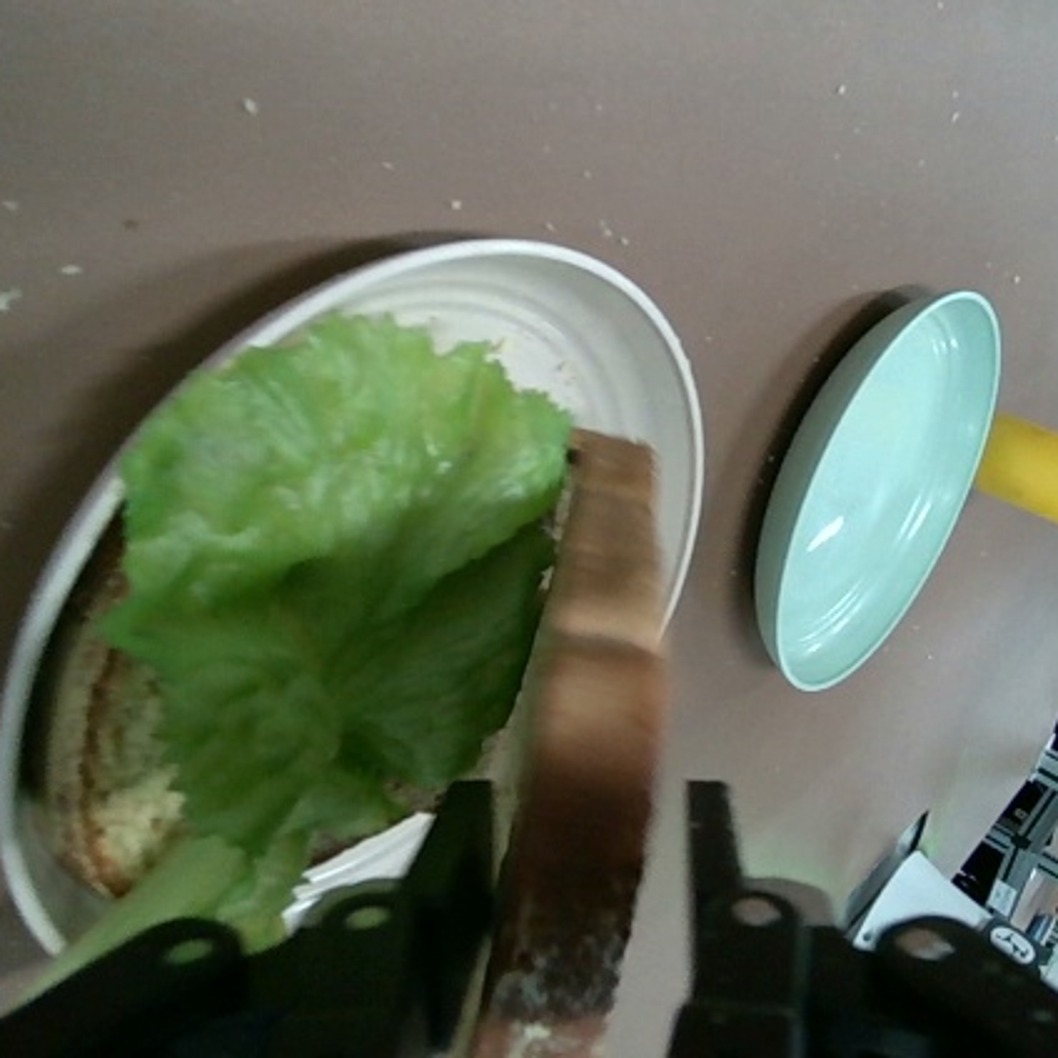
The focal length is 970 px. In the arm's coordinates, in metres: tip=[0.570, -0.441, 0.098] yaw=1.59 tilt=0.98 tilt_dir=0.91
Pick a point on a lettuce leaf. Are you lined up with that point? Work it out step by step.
Lettuce leaf: at (328, 570)
Going straight down, the gripper lands at: (350, 648)
Error right in the image ≈ 0.001 m
Error up in the image ≈ 0.020 m
Image right, in the arm's axes = (cos(yaw), sin(yaw)) = (cos(1.59), sin(1.59)) = (-0.019, 1.000)
Image up, in the arm's axes = (-sin(yaw), cos(yaw)) = (-1.000, -0.019)
Move = error right * image right + error up * image up = 0.001 * (-0.019, 1.000) + 0.020 * (-1.000, -0.019) = (-0.020, 0.001) m
Goal = tip + move = (0.570, -0.441) + (-0.020, 0.001) = (0.550, -0.440) m
Length of the move = sqrt((-0.020)^2 + 0.001^2) = 0.02002 m
Lined up (within 0.02 m)? 0.02002 >= 0.02, so no
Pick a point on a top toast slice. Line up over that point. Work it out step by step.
Top toast slice: at (595, 732)
Going straight down, the gripper lands at: (350, 648)
Error right in the image ≈ -0.008 m (measured in the arm's xy plane; from this camera angle, the point appears right of the landing spot)
Error up in the image ≈ 0.045 m (measured in the arm's xy plane; from this camera angle, the point appears below the landing spot)
Image right, in the arm's axes = (cos(yaw), sin(yaw)) = (cos(1.59), sin(1.59)) = (-0.019, 1.000)
Image up, in the arm's axes = (-sin(yaw), cos(yaw)) = (-1.000, -0.019)
Move = error right * image right + error up * image up = -0.008 * (-0.019, 1.000) + 0.045 * (-1.000, -0.019) = (-0.045, -0.009) m
Goal = tip + move = (0.570, -0.441) + (-0.045, -0.009) = (0.525, -0.450) m
Length of the move = sqrt((-0.045)^2 + (-0.009)^2) = 0.046 m
Already lined up (within 0.02 m)? 0.046 >= 0.02, so no
